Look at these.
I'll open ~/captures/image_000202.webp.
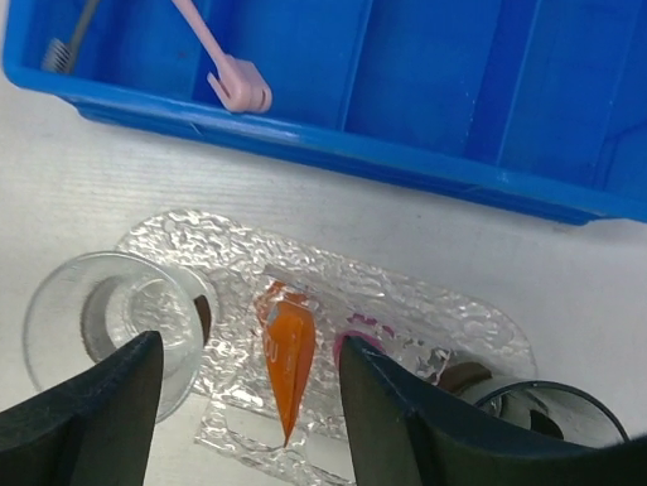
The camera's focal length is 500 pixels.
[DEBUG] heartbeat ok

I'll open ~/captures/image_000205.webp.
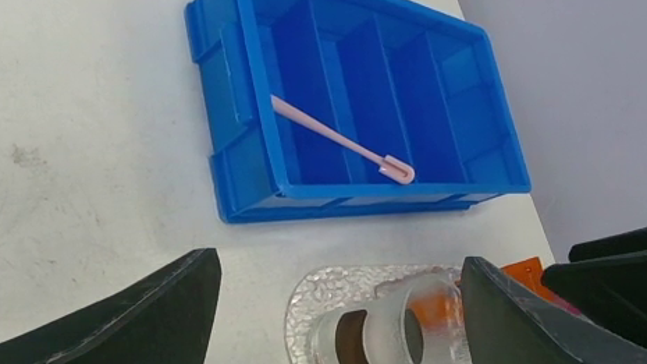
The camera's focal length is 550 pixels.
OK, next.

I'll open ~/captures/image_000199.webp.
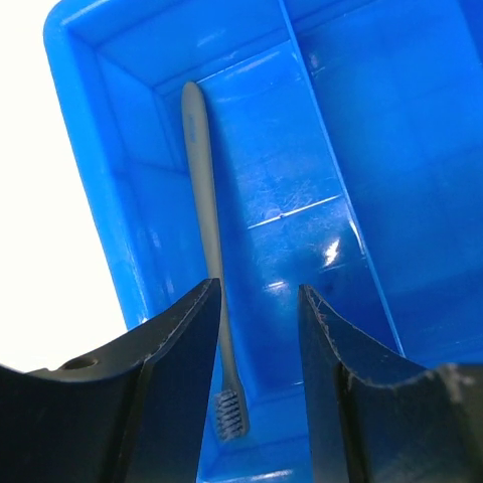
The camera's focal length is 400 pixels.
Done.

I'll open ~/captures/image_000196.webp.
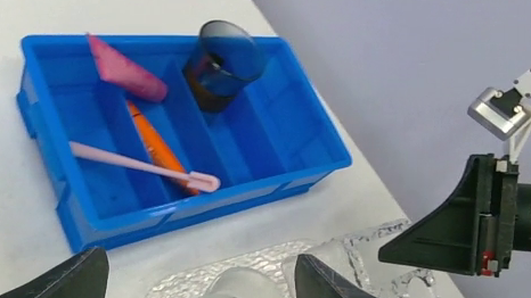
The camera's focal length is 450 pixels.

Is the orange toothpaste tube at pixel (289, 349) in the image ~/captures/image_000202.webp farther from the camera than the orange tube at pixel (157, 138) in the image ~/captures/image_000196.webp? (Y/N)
N
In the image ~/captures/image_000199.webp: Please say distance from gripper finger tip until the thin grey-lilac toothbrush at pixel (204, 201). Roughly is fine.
approximately 70 mm
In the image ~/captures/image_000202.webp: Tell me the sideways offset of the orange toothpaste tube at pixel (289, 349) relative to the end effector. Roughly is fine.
right 15 mm
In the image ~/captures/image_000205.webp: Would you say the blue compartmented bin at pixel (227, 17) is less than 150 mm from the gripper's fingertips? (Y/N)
N
